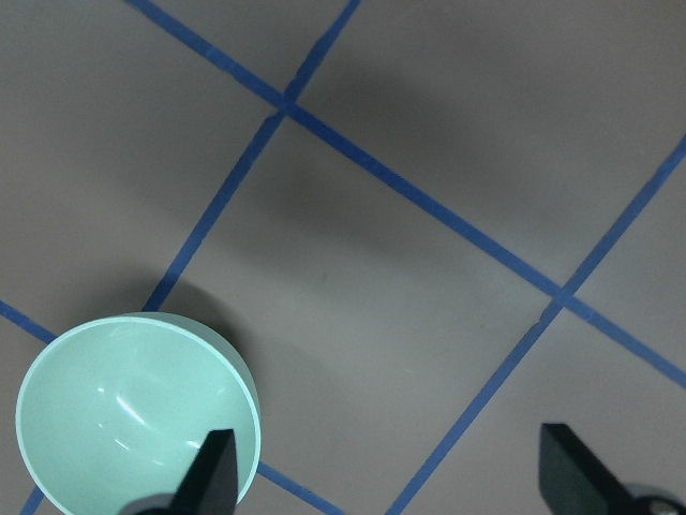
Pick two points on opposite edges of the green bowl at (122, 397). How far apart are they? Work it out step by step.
Physical span ≈ 14.4 cm
Opposite edges: (16, 426), (256, 399)
Span in pixels = √((256 - 16)² + (426 - 399)²) = 242 px
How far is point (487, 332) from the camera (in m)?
0.353
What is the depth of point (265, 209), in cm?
34.1
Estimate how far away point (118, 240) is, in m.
0.346
